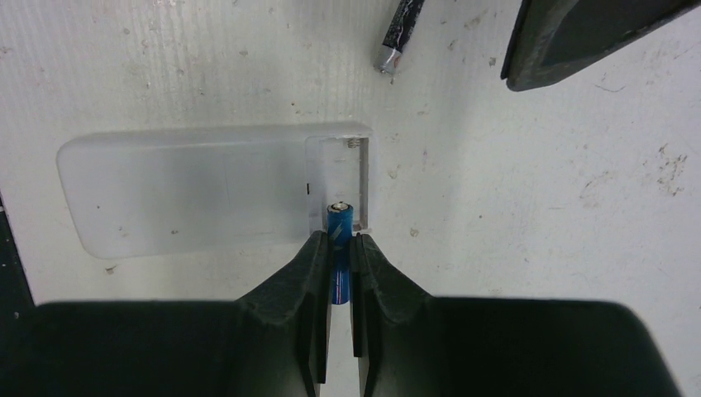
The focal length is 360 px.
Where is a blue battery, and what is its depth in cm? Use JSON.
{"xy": [339, 211], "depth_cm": 13.8}
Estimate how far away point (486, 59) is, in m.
0.170
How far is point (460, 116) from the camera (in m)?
0.178
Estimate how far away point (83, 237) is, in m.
0.150
